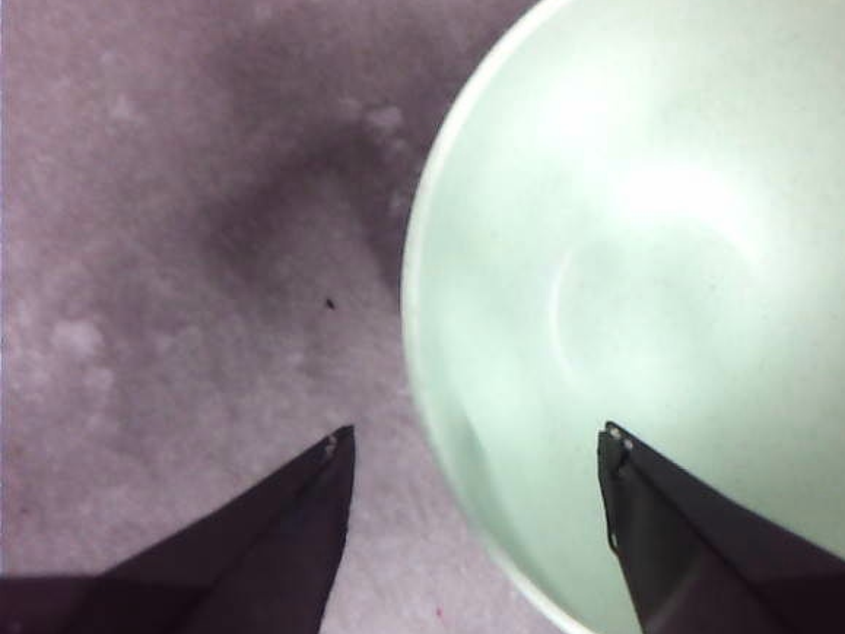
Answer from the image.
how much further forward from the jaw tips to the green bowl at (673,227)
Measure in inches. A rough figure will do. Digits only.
4

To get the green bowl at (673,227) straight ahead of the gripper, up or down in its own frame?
up

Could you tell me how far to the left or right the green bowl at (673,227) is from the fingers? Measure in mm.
64 right

